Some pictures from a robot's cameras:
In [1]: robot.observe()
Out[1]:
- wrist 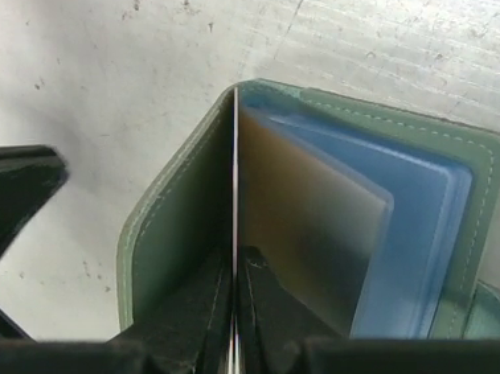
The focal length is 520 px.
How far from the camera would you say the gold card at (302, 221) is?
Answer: 5.6 inches
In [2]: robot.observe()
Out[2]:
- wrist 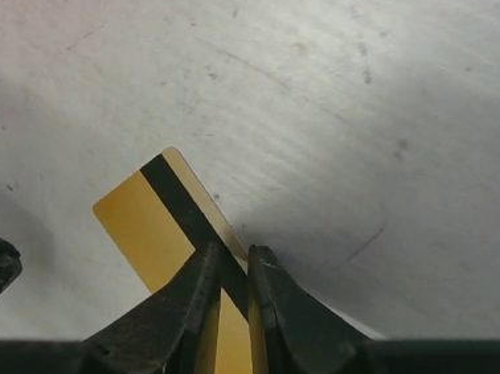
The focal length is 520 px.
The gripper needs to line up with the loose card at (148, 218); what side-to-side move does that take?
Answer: left by 1.1 inches
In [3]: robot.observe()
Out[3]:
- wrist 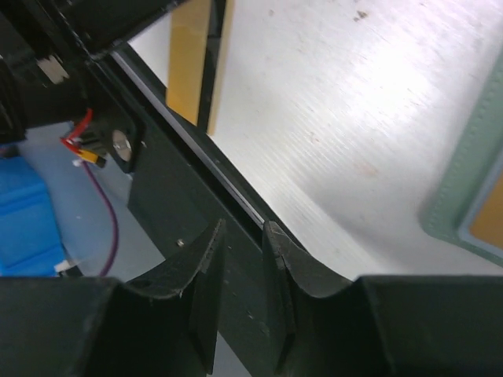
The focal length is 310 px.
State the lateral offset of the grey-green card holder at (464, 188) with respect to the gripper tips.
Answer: right by 3.3 inches
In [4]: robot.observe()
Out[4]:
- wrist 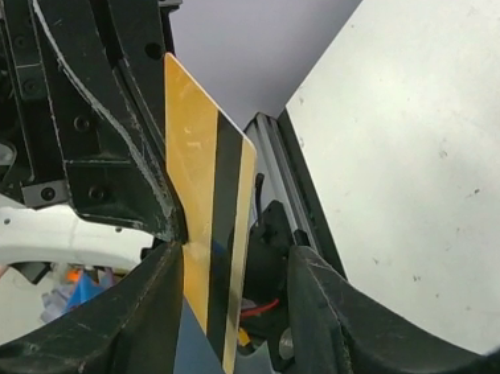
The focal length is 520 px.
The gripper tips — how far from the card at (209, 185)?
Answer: 0.9 inches
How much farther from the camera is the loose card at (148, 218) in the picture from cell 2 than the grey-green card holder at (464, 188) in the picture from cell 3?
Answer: 2.1 inches
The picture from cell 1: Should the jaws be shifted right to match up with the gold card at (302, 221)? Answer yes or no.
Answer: yes
